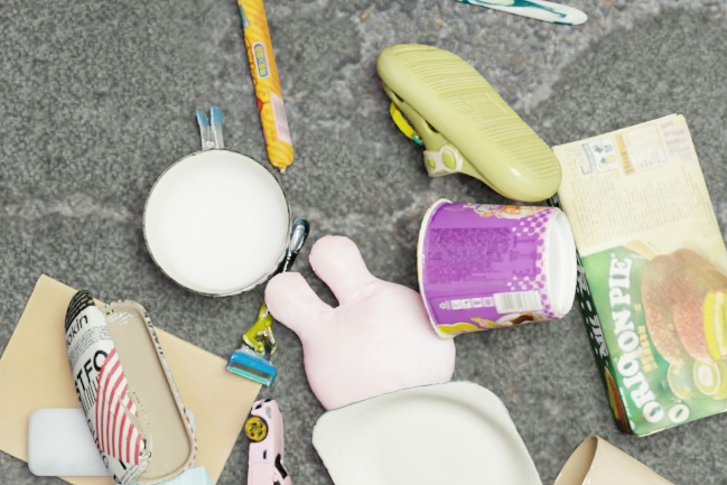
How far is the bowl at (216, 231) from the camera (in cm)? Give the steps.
Edge pixels: (216, 148), (216, 296)
Actual size ≈ 12.0 cm
Size in pixels = 296 − 148 = 148 px
Focal length ≈ 1030 px
Depth = focal length × actual size ÷ size in pixels = 1030 × 12.0 ÷ 148 = 83.5 cm
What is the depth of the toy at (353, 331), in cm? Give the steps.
Edge pixels: (320, 237), (430, 384)
Actual size ≈ 14.9 cm
Size in pixels = √((430 − 320)² + (384 − 237)²) = 184 px
Depth = focal length × actual size ÷ size in pixels = 1030 × 14.9 ÷ 184 = 83.4 cm
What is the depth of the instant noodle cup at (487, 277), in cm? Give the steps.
Edge pixels: (417, 270), (577, 270)
Actual size ≈ 12.3 cm
Size in pixels = 577 − 417 = 160 px
Depth = focal length × actual size ÷ size in pixels = 1030 × 12.3 ÷ 160 = 79.2 cm
